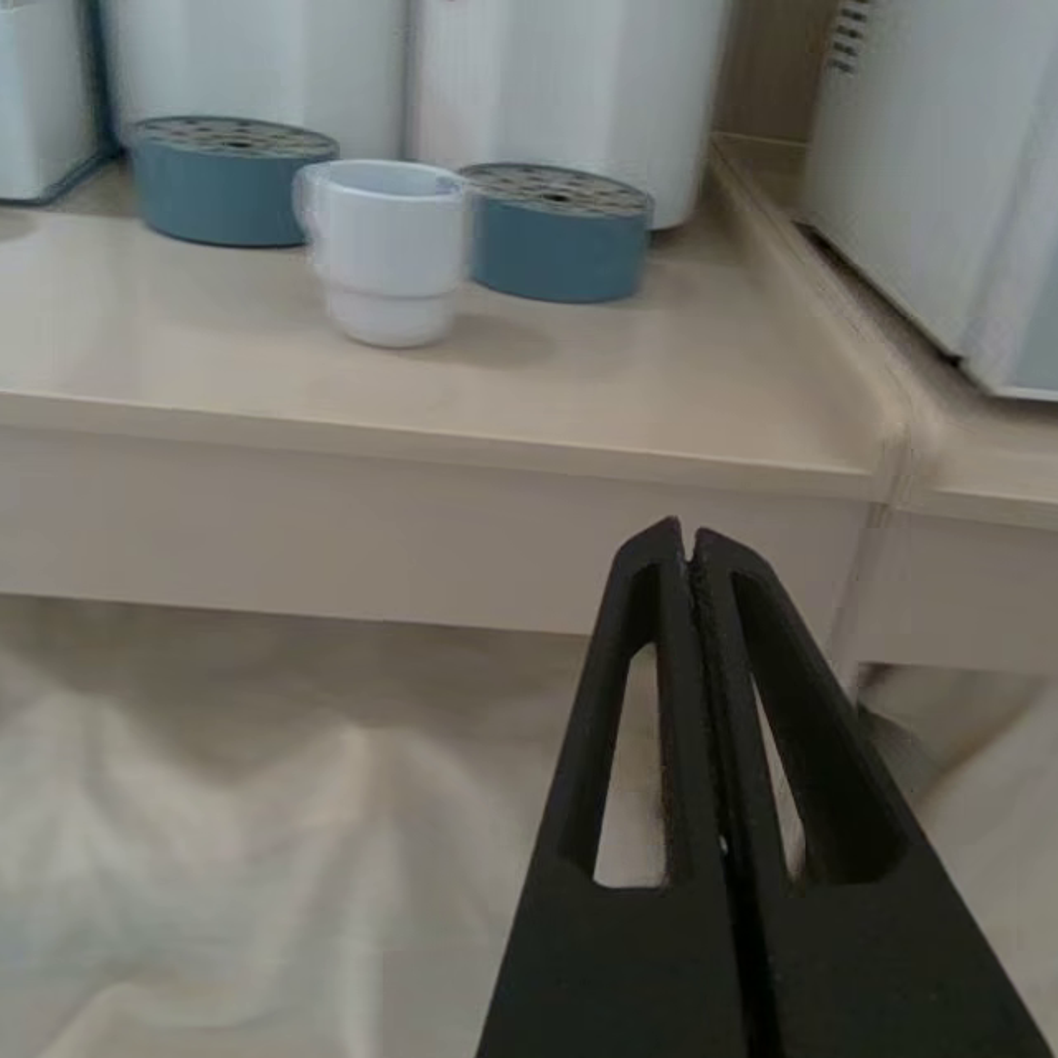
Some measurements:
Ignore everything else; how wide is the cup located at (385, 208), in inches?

2.9 in.

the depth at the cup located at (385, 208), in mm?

486 mm.

